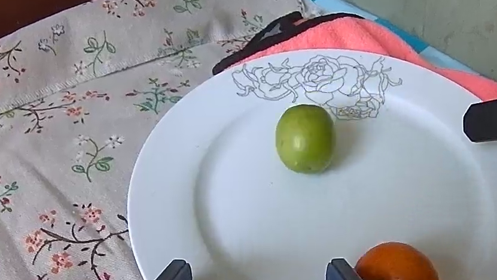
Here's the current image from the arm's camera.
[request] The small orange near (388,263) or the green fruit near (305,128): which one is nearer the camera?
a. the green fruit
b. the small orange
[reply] b. the small orange
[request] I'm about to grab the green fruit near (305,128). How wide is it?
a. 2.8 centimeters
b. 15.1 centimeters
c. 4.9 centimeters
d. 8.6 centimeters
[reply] a. 2.8 centimeters
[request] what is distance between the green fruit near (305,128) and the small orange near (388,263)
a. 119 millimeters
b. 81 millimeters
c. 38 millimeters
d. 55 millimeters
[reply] b. 81 millimeters
